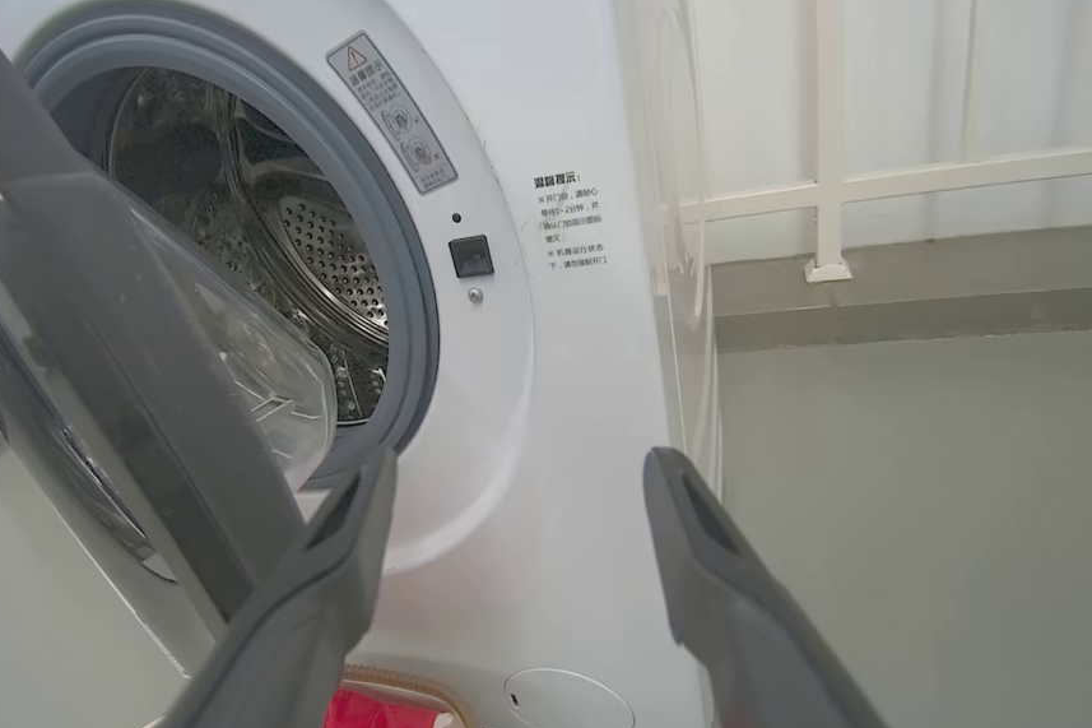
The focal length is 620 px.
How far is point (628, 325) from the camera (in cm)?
30.6
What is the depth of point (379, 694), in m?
0.459
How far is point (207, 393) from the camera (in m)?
0.164
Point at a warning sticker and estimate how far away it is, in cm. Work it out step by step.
Pixel: (356, 60)
Opposite edges: (345, 44), (442, 184)
Apparent size = √((442 − 345)² + (184 − 44)²) = 170 px
Physical size ≈ 7.9 cm
Depth = focal length × physical size / apparent size = 620 × 7.9 / 170 = 28.8 cm
